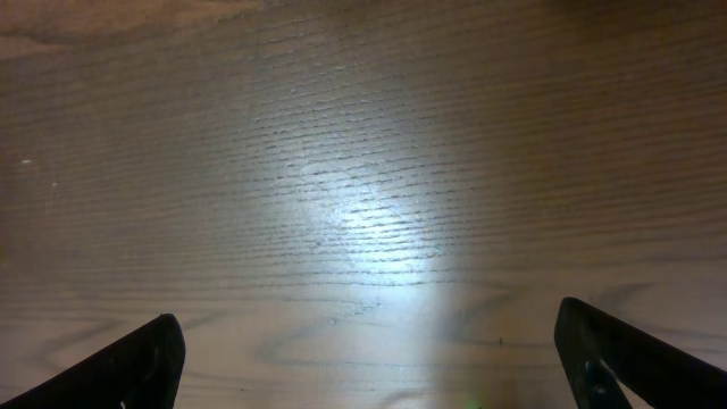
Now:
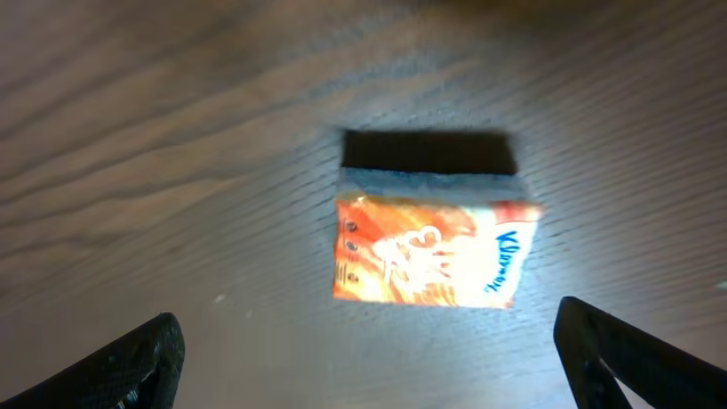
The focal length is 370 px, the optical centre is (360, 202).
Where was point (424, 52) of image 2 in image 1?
out of view
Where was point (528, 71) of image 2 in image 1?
[304, 23]
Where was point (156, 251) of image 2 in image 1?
out of view
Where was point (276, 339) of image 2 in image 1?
[79, 216]
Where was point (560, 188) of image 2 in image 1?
[324, 131]
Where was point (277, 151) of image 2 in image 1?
[96, 29]
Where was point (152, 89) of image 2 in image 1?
out of view
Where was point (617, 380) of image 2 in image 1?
on the gripper
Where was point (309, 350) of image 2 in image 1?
[109, 234]
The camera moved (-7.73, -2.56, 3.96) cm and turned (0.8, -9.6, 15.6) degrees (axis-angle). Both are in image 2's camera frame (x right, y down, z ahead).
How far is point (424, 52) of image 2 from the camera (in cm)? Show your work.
In image 1: out of view, so can't triangulate
Estimated depth ≈ 13.0 cm
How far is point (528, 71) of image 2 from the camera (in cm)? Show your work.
In image 1: (304, 23)
Lens distortion: small
With the camera's turn undone = (304, 23) rotated by (-0.8, 9.6, -15.6) degrees = (322, 46)
Shift in x = 322 - 528 = -206 px
Pixels from centre = 322 - 360 = -38 px
Depth = (focal length · move right - pixels from centre · move ahead) / shift = (370 · (-7.73) - (-38) · 3.96) / (-206) = (-2860.1 - (-150.48)) / (-206) = -2709.62 / (-206) = 13.2 cm
